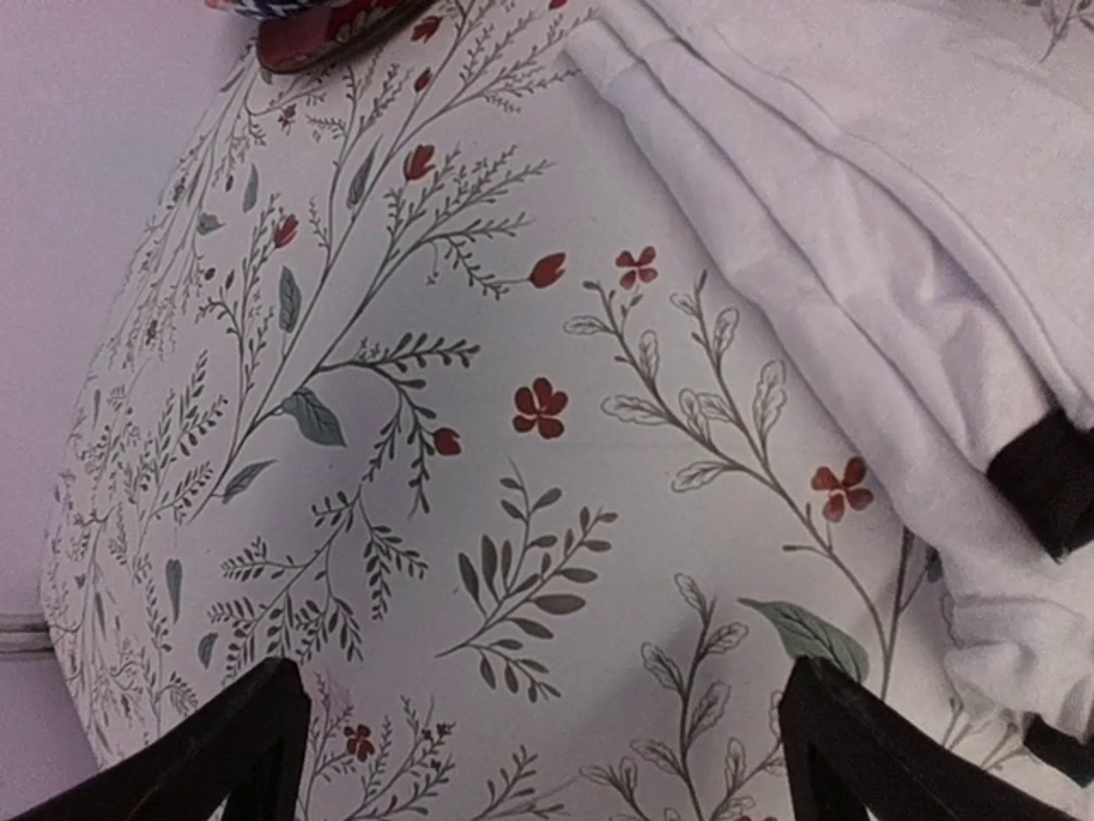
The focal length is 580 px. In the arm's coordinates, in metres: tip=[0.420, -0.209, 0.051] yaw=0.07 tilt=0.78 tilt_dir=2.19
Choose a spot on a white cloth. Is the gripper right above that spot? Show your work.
White cloth: pixel (1019, 659)
Spot straight below the gripper: (629, 646)
Offset right in the image ≈ 0.094 m
Offset up in the image ≈ -0.005 m
Image right, in the arm's axes = (cos(yaw), sin(yaw)) = (cos(0.07), sin(0.07)) = (0.998, 0.070)
Image up, in the arm's axes = (-sin(yaw), cos(yaw)) = (-0.070, 0.998)
Move = offset right × image right + offset up × image up = 0.094 × (0.998, 0.070) + (-0.005) × (-0.070, 0.998) = (0.094, 0.002) m
New position = tip + move = (0.420, -0.209) + (0.094, 0.002) = (0.514, -0.207) m
Length of the move = √(0.094² + 0.002²) = 0.094 m
Lined up (within 0.02 m)? 0.094 ≥ 0.02, so no
